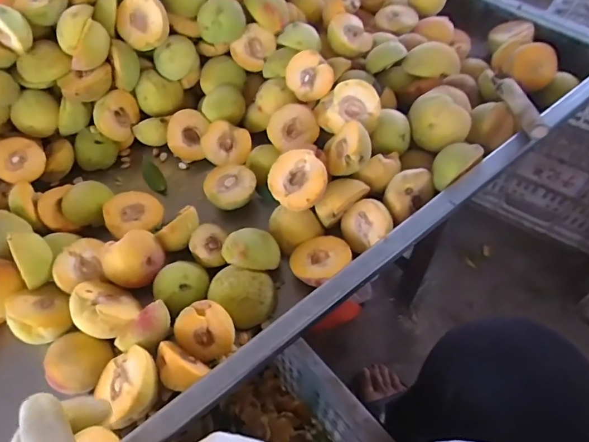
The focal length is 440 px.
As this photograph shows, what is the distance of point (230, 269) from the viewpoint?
1.382 feet

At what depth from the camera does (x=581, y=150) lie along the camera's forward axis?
2.690 ft

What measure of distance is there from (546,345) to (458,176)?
0.631ft

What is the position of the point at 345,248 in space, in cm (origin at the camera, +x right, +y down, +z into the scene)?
(5.1, 2.8, 44.2)

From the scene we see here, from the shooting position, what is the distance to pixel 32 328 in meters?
0.39

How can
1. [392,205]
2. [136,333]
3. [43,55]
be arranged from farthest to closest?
1. [43,55]
2. [392,205]
3. [136,333]

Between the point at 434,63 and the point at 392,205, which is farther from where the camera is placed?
the point at 434,63

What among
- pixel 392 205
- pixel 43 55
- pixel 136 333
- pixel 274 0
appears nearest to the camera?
pixel 136 333

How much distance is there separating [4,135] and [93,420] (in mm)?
429

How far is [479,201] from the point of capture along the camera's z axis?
1022 millimetres

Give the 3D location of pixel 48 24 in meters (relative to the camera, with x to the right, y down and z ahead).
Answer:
(-0.287, -0.229, 0.498)

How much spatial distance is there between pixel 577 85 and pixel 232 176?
0.45 m

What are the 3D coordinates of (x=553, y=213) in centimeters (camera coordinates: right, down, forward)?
(53.2, -1.5, 93.0)

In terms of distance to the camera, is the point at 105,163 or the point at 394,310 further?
the point at 394,310

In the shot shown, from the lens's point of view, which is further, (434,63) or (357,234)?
(434,63)

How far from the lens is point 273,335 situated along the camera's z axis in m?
0.37

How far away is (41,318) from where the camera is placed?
403 mm

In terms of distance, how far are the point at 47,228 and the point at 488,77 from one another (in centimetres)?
57.3

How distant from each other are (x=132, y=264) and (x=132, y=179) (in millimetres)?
170

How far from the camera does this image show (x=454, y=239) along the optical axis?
0.95 m

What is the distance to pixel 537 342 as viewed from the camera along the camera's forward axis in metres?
0.36

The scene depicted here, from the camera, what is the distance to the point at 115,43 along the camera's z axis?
1.679ft

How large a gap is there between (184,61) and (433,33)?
35.5 centimetres
